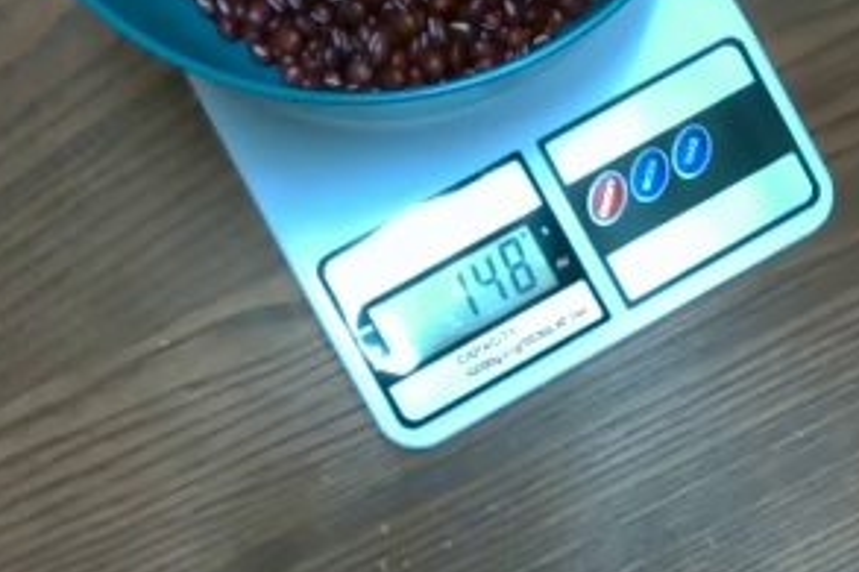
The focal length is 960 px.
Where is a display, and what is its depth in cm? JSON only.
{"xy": [502, 274], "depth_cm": 27.7}
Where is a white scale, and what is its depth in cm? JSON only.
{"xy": [508, 215], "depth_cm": 27.7}
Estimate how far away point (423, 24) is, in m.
0.245
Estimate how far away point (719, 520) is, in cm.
28.7
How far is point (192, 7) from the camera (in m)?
0.252
